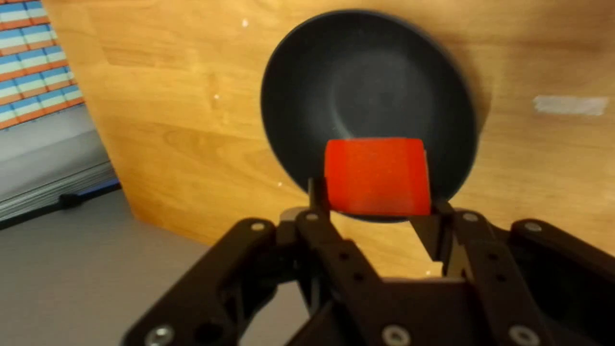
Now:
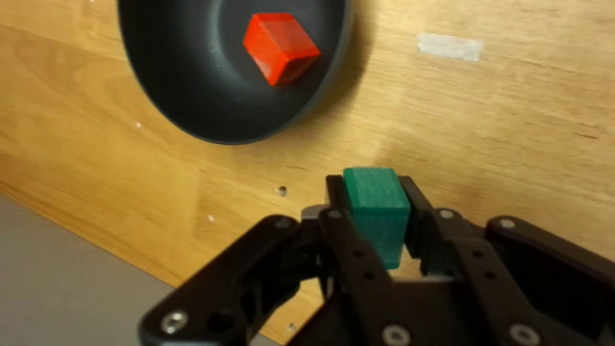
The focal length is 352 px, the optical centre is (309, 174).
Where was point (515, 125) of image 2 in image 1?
out of view
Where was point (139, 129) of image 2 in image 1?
[281, 187]
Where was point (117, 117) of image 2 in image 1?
[260, 179]
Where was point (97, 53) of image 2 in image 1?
[232, 135]
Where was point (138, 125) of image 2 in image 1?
[280, 184]
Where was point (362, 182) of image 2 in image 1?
moved
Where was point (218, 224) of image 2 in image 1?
[363, 248]
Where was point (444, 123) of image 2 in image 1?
[571, 167]
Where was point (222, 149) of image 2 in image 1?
hidden
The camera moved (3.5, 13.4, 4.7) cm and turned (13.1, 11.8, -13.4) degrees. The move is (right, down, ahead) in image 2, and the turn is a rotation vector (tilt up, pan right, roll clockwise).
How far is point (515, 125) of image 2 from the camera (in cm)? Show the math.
Match in image 1: out of view, so can't triangulate
Estimated depth ≈ 22.9 cm
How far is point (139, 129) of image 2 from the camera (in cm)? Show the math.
Match in image 1: (281, 187)
Lens distortion: small
With the camera's turn undone = (281, 187) rotated by (-13.1, -11.8, 13.4) degrees = (191, 255)
Parallax in y = 255 − 129 = 126 px
Pixels from centre = 255 − 174 = 81 px
Depth = (focal length × move down − pixels from centre × move ahead) ÷ parallax = (352 × 13.4 − 81 × 4.7) ÷ 126 = (4716.8 − 380.7) ÷ 126 = 4336.1 ÷ 126 = 34.4 cm
